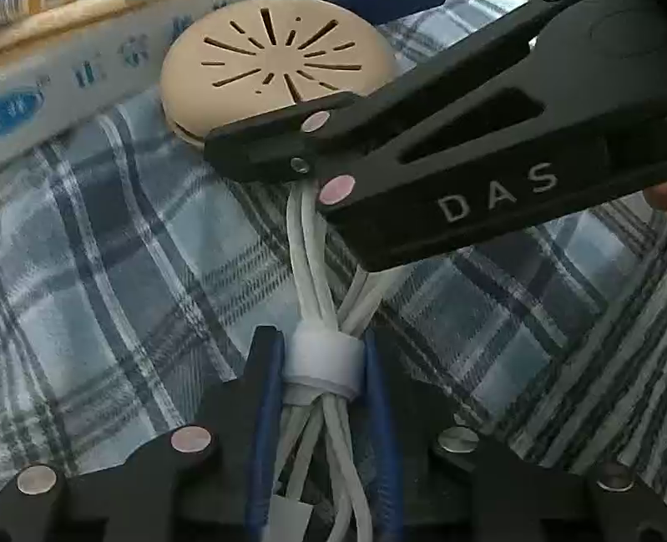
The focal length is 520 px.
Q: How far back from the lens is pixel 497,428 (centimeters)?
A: Estimated at 12.8 centimeters.
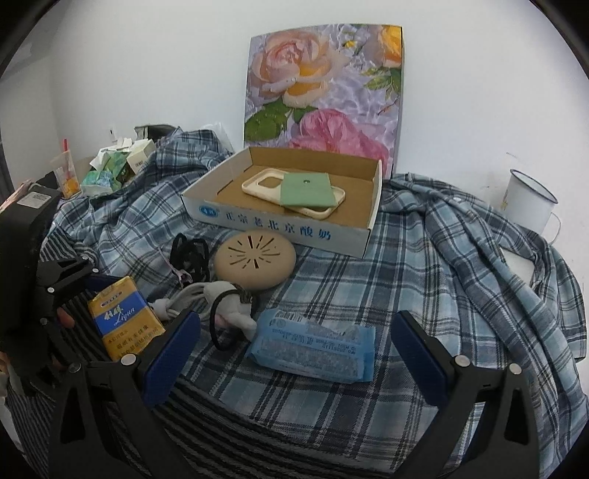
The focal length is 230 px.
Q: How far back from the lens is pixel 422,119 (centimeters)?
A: Estimated at 31.2 centimeters.
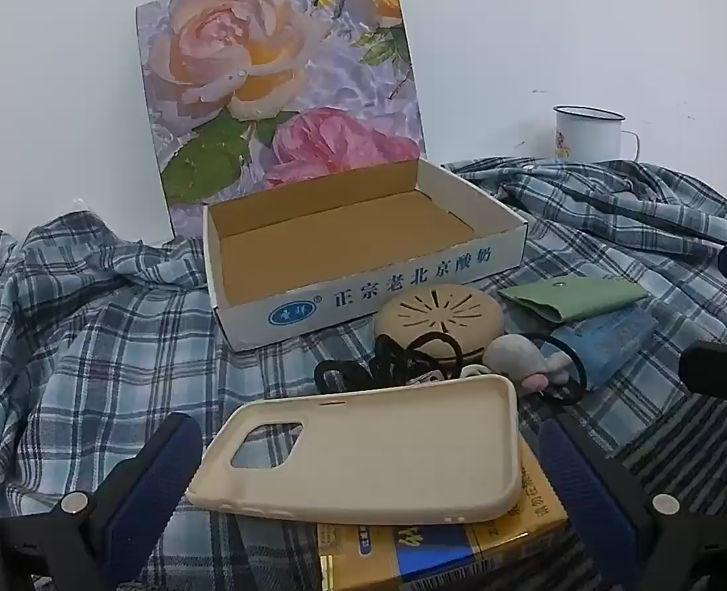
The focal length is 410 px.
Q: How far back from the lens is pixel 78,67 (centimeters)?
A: Estimated at 32.7 centimeters.
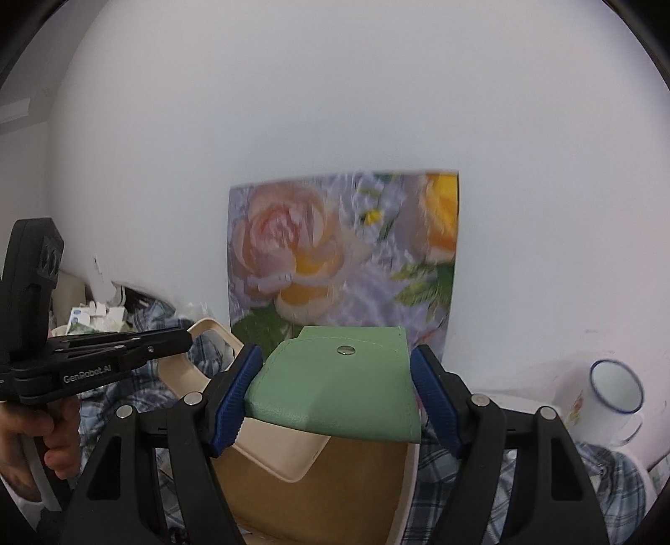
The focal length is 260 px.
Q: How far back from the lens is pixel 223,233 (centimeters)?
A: Estimated at 37.8 centimeters.
